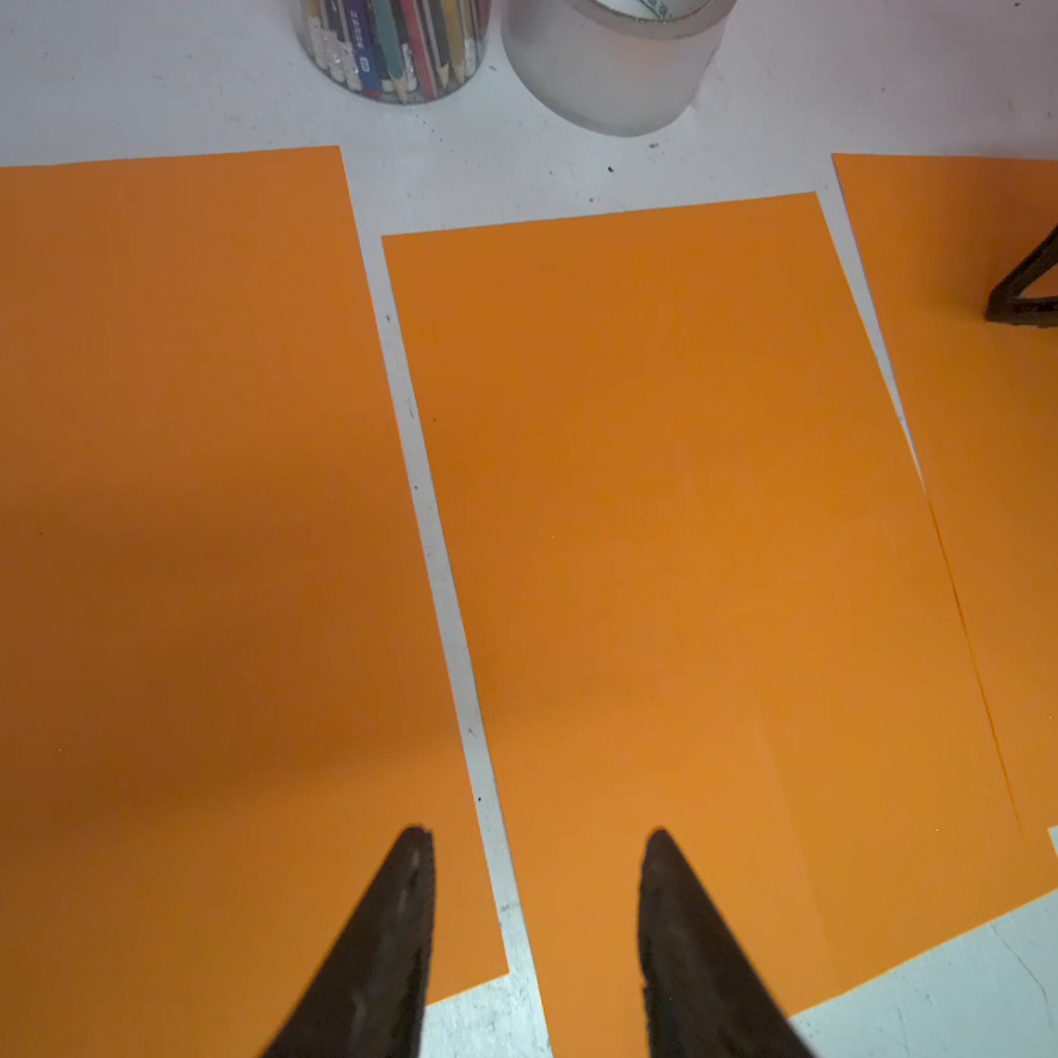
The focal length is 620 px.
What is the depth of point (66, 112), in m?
0.239
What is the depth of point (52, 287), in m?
0.222
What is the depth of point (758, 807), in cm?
22.5
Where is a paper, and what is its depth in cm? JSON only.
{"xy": [726, 677], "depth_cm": 23.4}
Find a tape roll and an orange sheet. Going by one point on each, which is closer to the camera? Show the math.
Tape roll: at (614, 32), depth ≈ 24.9 cm
Orange sheet: at (76, 724), depth ≈ 19.2 cm
Depths: 19.2 < 24.9
Closer: orange sheet
